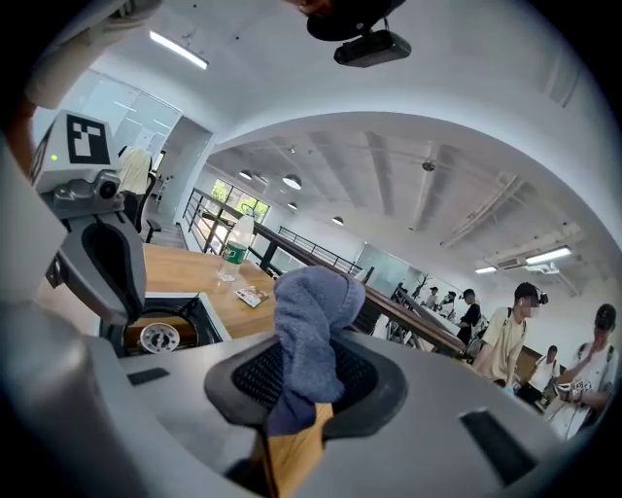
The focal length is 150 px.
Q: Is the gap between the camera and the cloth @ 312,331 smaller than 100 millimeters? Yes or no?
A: Yes.
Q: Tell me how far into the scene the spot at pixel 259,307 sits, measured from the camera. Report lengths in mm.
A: I'd say 537 millimeters.
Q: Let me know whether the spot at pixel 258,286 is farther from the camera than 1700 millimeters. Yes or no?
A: No.
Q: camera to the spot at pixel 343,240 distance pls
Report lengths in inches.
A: 252.3 inches, roughly.
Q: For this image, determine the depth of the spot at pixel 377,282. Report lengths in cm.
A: It's 589.7 centimeters away.
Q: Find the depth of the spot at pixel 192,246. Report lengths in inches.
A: Roughly 81.6 inches from the viewpoint.
